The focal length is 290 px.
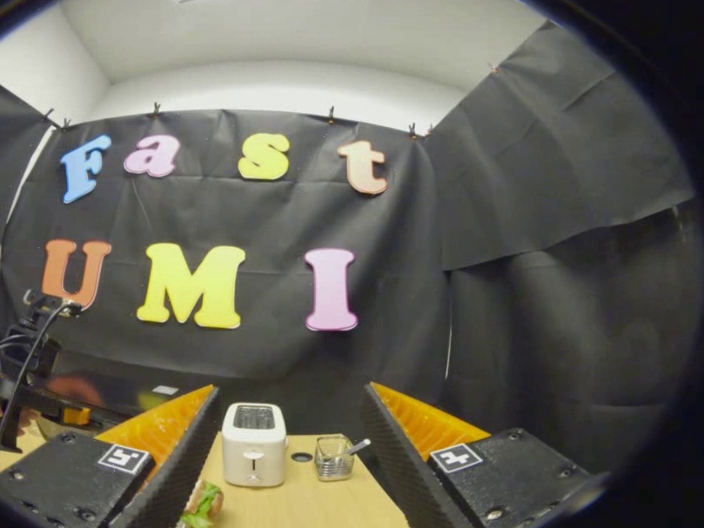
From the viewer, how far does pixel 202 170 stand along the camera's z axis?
0.90 meters

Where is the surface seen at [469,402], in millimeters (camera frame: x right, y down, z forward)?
(430, 499, 771)

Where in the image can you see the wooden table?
(313, 526)

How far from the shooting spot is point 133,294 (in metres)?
0.70

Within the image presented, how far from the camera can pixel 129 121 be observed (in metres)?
0.78

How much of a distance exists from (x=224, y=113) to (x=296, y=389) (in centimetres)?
129.6

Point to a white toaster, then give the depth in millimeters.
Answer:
(253, 444), 391 millimeters

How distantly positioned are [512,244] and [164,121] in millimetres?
1426

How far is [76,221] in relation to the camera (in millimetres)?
632

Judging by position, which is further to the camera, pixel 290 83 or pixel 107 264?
pixel 290 83

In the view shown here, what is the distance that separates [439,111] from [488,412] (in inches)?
66.47

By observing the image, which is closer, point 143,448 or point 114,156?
point 143,448

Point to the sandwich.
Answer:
[202,502]

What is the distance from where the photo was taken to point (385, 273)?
996mm

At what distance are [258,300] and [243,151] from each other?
0.67 m

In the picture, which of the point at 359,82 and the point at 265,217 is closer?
the point at 265,217

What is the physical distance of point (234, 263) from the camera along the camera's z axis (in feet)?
2.83

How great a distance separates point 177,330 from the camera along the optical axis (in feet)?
2.42

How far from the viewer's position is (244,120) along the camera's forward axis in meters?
1.00

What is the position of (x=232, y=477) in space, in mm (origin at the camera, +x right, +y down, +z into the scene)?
(-201, 486, 362)
